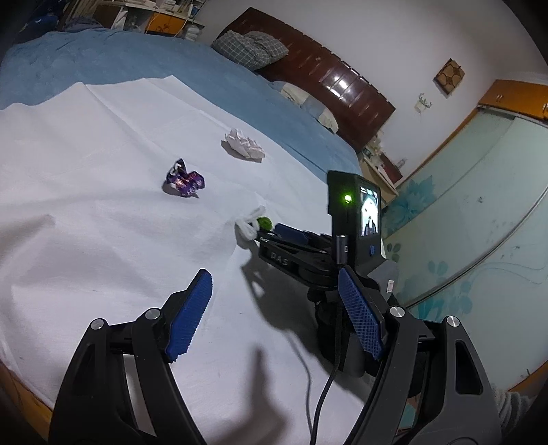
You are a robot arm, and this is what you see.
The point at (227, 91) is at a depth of 72.3 cm.
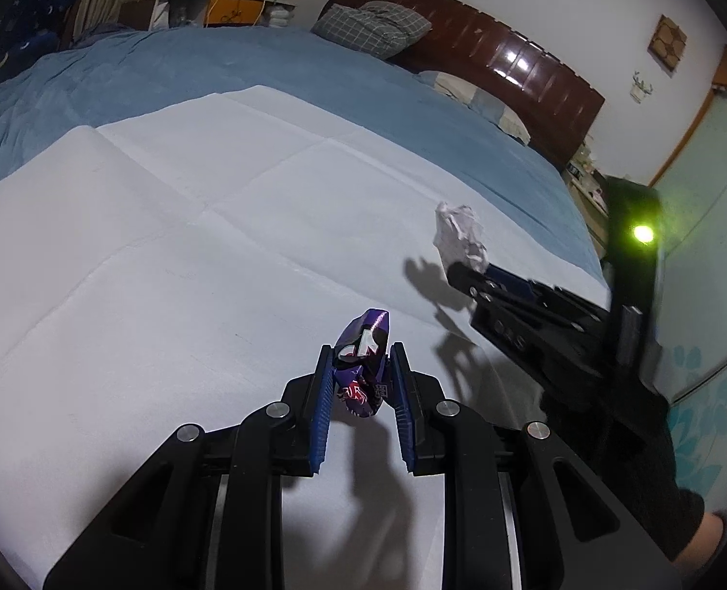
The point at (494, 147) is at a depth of 82.5 cm.
